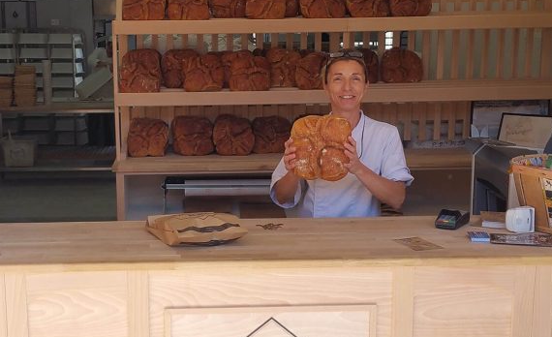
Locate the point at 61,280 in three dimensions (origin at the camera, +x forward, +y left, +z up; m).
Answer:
(2.07, 0.58, -0.30)

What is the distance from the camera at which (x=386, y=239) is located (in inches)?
92.8

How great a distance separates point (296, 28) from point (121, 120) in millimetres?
1223

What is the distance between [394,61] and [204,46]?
1.21 m

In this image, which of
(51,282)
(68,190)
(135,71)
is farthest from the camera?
(68,190)

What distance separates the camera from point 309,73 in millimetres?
4771

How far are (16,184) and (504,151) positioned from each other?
647cm

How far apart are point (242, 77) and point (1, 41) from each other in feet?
26.8

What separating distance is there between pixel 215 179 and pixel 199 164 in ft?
0.64

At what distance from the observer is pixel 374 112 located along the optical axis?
516 cm

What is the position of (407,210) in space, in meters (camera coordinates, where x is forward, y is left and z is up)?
(5.24, -0.87, -0.28)

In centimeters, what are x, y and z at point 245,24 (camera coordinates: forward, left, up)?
(458, 18, 84)

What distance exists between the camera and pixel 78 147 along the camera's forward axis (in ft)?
34.4

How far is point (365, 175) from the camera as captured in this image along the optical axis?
2836 millimetres

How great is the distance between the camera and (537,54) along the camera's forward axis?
5410 millimetres

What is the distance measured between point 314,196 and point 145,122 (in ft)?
6.75

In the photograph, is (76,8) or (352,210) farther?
(76,8)

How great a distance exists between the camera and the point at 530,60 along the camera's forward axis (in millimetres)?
5015

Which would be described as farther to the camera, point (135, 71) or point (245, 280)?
point (135, 71)

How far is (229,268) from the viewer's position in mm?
2112

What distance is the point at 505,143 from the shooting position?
4617 millimetres

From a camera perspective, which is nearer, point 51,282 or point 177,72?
point 51,282

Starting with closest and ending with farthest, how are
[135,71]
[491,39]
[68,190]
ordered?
[135,71], [491,39], [68,190]
